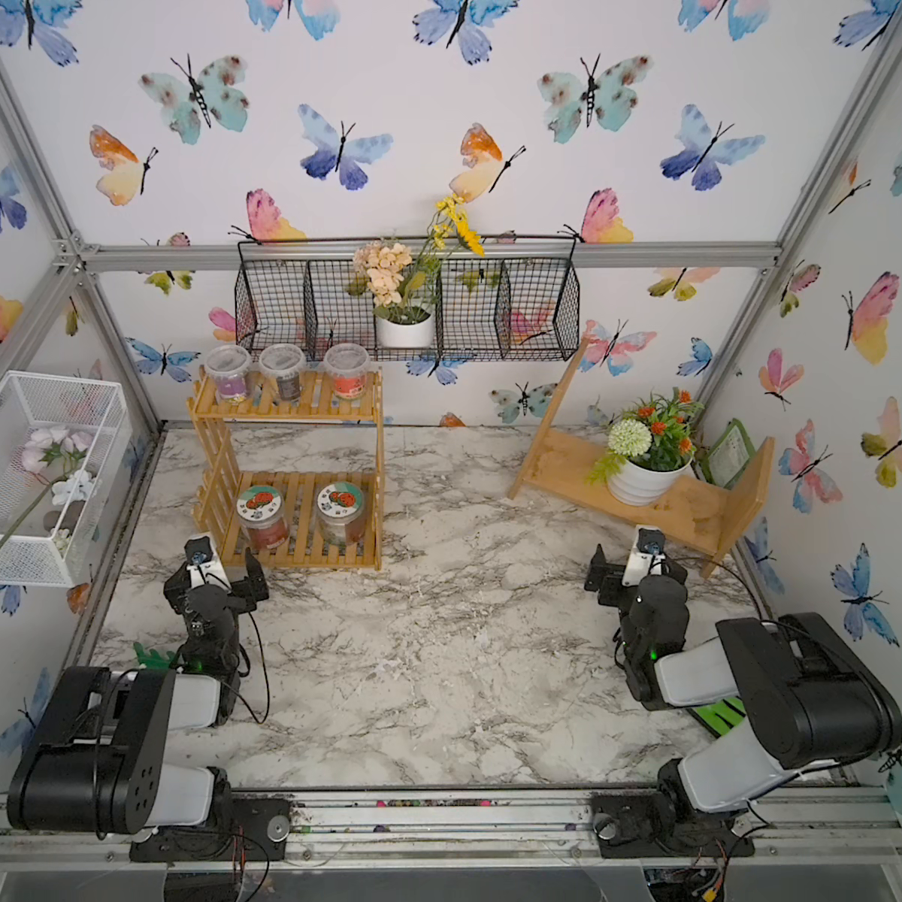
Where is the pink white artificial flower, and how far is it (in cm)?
(49, 452), 75.5 cm
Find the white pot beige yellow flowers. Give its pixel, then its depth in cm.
(400, 276), 83.7 cm
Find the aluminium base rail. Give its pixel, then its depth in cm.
(852, 840), 74.7 cm
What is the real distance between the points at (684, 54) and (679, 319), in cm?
43.3
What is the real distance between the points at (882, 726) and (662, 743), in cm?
41.5
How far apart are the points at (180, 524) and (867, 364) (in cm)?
113.3
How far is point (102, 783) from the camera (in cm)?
42.9
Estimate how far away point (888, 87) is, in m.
0.76
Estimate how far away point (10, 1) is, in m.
0.72
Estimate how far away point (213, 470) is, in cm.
97.0
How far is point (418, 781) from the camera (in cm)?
79.8
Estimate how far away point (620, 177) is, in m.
0.88
